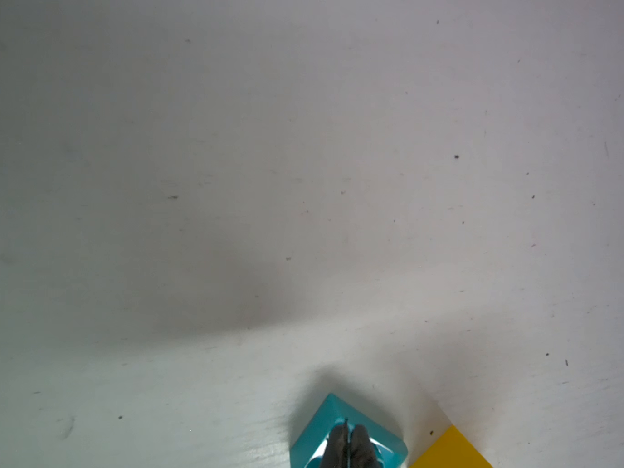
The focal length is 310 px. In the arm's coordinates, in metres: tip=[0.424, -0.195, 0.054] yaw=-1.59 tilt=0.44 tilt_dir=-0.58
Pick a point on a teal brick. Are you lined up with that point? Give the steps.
Teal brick: at (312, 442)
Going straight down, the gripper lands at: (327, 376)
Offset right in the picture ≈ -0.009 m
Offset up in the picture ≈ -0.023 m
Picture right, in the arm's axes = (cos(yaw), sin(yaw)) = (cos(-1.59), sin(-1.59)) = (-0.019, -1.000)
Picture up, in the arm's axes = (-sin(yaw), cos(yaw)) = (1.000, -0.019)
Move = offset right * picture right + offset up * picture up = -0.009 * (-0.019, -1.000) + (-0.023) * (1.000, -0.019) = (-0.023, 0.009) m
Target = tip + move = (0.424, -0.195) + (-0.023, 0.009) = (0.401, -0.186) m
Distance to move = sqrt((-0.023)^2 + 0.009^2) = 0.025 m
Lined up (within 0.02 m)? 0.025 >= 0.02, so no
